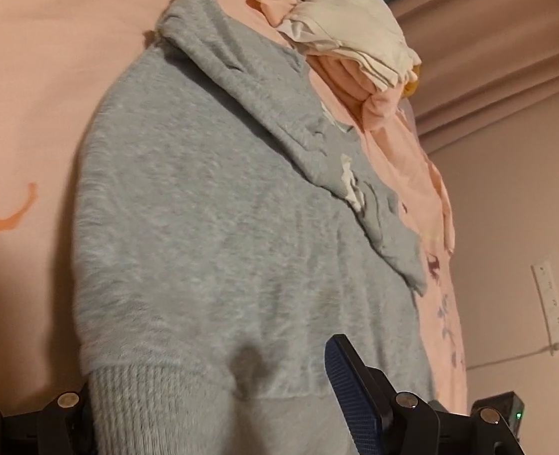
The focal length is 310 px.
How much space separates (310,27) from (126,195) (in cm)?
49.4

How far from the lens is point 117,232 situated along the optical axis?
0.330 ft

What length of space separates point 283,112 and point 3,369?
0.867ft

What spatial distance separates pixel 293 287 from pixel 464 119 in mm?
1827

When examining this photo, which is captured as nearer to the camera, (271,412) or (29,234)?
(29,234)

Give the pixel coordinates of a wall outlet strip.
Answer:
[548, 306]

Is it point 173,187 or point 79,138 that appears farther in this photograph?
point 173,187

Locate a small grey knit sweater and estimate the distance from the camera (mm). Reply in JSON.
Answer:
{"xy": [234, 225], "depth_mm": 166}

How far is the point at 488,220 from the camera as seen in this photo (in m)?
1.31

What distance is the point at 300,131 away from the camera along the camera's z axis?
271 millimetres

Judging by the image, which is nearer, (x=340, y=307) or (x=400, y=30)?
(x=340, y=307)

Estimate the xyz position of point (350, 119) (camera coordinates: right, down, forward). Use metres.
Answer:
(0.139, -0.209, 0.561)

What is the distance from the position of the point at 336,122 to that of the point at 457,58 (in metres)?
1.30

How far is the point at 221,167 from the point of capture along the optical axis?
179mm

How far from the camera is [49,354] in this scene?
2.84 inches

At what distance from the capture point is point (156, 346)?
81mm

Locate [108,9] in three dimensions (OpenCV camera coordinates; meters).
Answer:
(-0.116, -0.165, 0.159)

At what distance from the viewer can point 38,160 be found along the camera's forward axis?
0.306 feet

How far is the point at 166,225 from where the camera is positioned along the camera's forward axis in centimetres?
12.6
